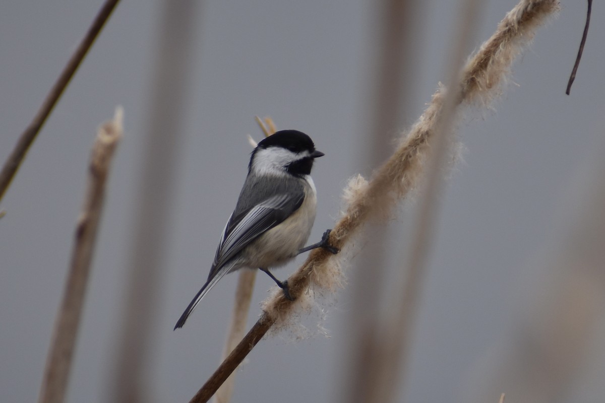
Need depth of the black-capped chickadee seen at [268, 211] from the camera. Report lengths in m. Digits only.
0.467
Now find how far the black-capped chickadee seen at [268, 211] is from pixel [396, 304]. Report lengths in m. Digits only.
0.235
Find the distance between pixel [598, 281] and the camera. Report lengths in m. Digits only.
0.240
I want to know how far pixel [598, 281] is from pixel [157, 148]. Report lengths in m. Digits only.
0.121
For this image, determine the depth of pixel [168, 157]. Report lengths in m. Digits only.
0.226
